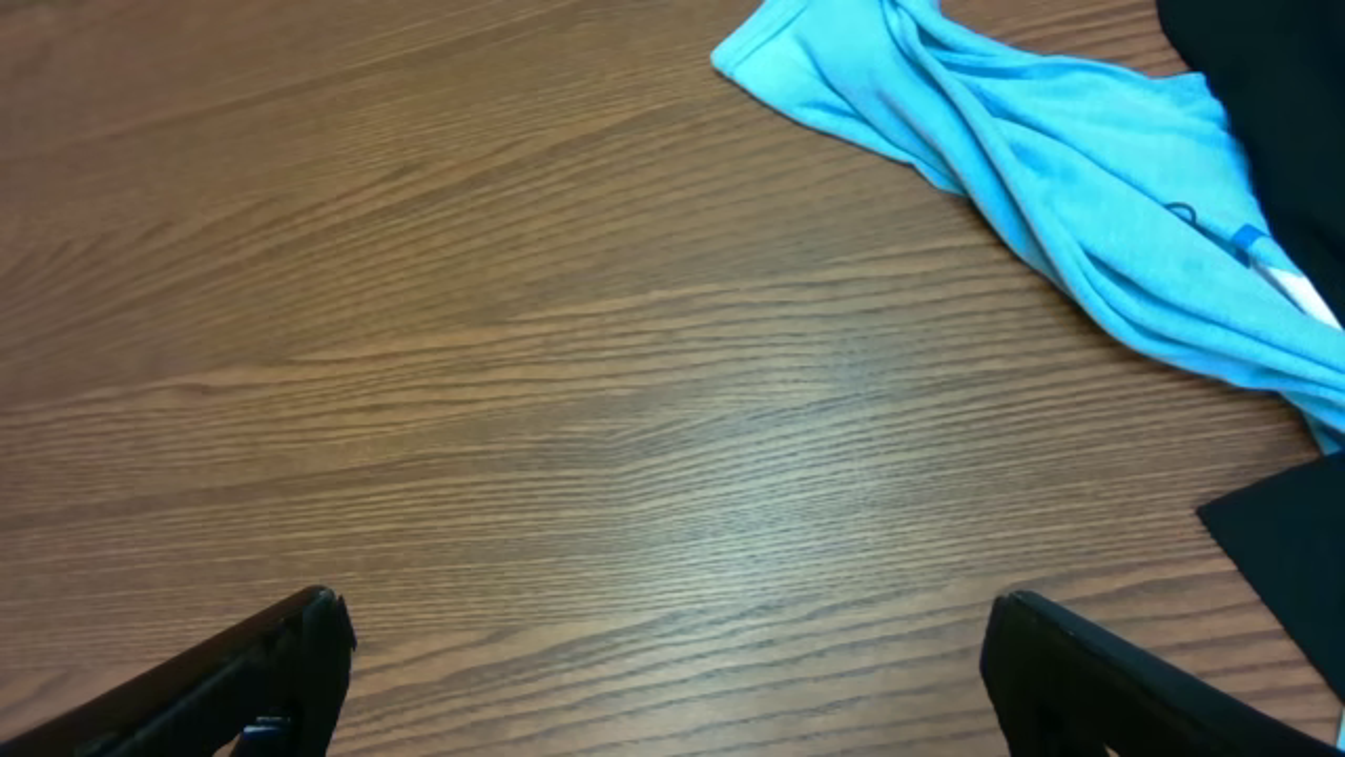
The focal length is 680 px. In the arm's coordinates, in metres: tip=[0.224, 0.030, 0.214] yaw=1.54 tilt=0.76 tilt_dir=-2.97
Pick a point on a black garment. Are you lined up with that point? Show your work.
Black garment: at (1264, 45)
Where the gripper would land if lowered straight down: (761, 608)
Gap right in the image ~ 0.250 m
Gap up in the image ~ 0.259 m
Image right, in the arm's axes = (cos(yaw), sin(yaw)) = (cos(1.54), sin(1.54)) = (0.031, 1.000)
Image up, in the arm's axes = (-sin(yaw), cos(yaw)) = (-1.000, 0.031)
Move = gap right * image right + gap up * image up = 0.250 * (0.031, 1.000) + 0.259 * (-1.000, 0.031) = (-0.251, 0.258) m
Target = tip + move = (0.224, 0.030) + (-0.251, 0.258) = (-0.027, 0.288) m
Distance to move = sqrt((-0.251)**2 + 0.258**2) = 0.360 m
Lined up (within 0.02 m)? 0.360 >= 0.02, so no
